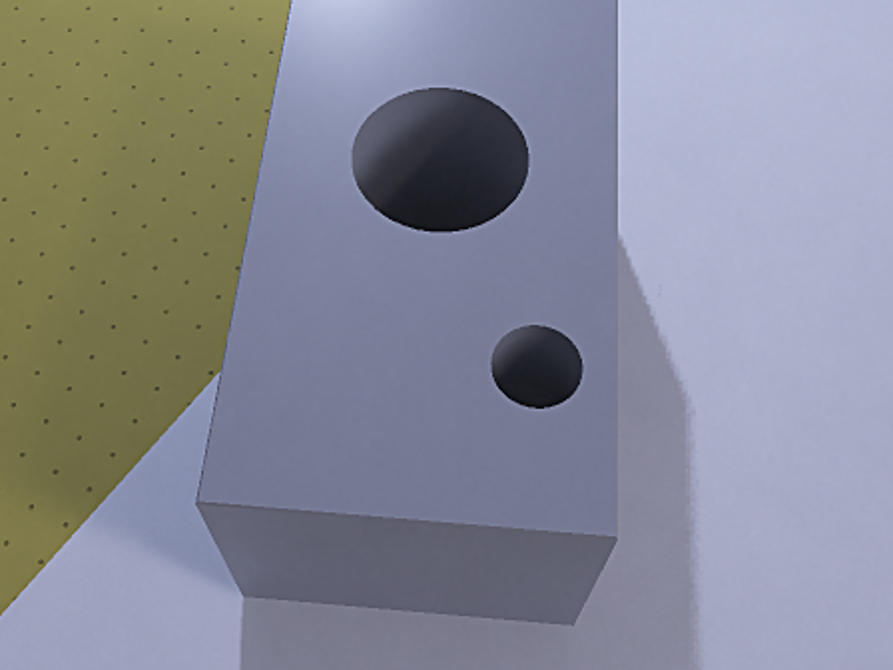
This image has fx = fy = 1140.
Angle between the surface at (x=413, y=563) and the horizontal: 90 deg
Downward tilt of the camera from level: 63 deg
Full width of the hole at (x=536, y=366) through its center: 2.1 centimeters
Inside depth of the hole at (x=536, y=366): 3.1 centimeters
